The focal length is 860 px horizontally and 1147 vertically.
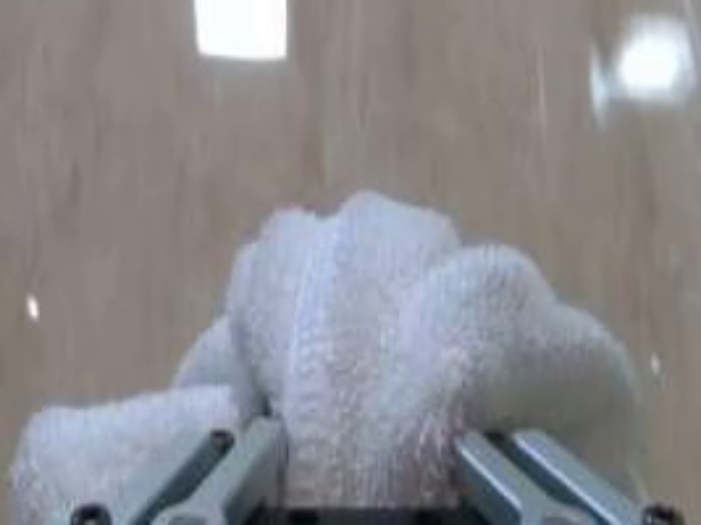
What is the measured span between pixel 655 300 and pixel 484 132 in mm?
117

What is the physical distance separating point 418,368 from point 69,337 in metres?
0.293

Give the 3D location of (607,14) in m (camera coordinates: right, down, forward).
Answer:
(0.170, -0.124, 0.560)

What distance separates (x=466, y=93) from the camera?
20.36 inches

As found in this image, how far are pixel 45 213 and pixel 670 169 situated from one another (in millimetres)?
355

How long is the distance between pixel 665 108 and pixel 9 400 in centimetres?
39.2

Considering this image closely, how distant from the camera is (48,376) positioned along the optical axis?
41.3 centimetres

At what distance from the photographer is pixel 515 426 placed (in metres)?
0.180

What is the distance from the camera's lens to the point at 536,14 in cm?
55.5

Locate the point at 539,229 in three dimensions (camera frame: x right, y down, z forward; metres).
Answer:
(0.103, -0.015, 0.474)

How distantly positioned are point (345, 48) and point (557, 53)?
135mm

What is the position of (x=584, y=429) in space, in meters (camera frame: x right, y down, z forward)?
(0.051, 0.027, 0.194)

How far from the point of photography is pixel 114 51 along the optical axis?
1.684ft

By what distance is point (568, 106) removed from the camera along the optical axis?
519 mm

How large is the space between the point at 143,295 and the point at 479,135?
0.676ft

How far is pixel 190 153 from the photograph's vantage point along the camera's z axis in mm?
481

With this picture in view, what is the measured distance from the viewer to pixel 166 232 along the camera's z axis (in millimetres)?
456

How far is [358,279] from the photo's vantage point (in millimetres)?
189
